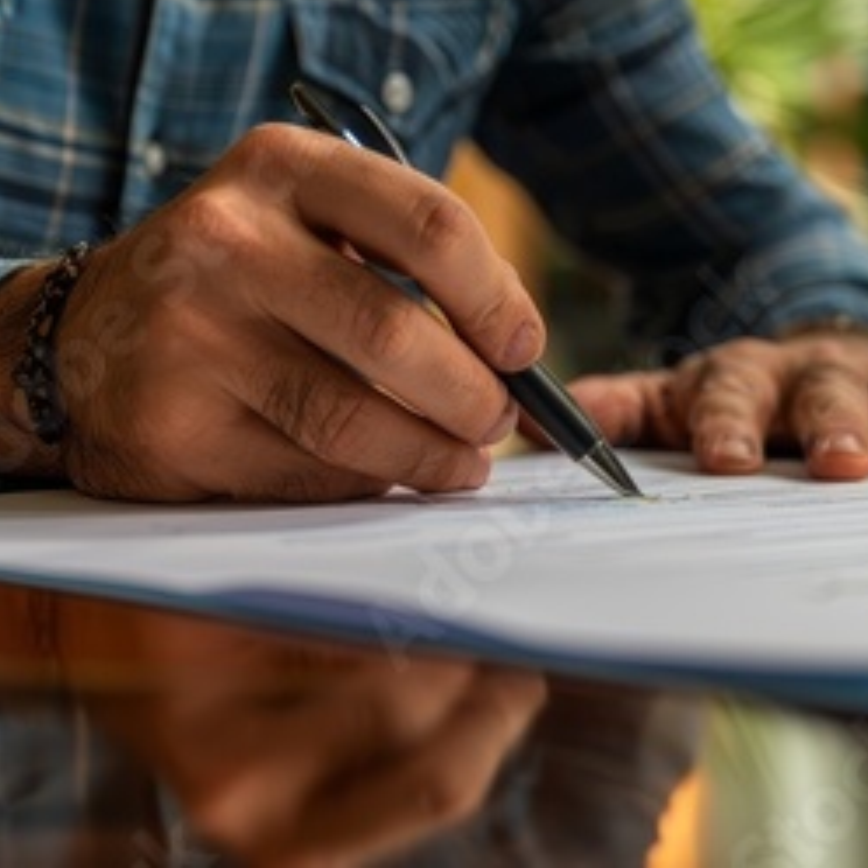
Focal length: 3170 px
depth at the spot at (383, 432): 0.801 meters
straight-line distance the black pen at (519, 383) to the beaded bracelet at (43, 348): 0.129 meters
distance camera to the beaded bracelet: 0.840 meters
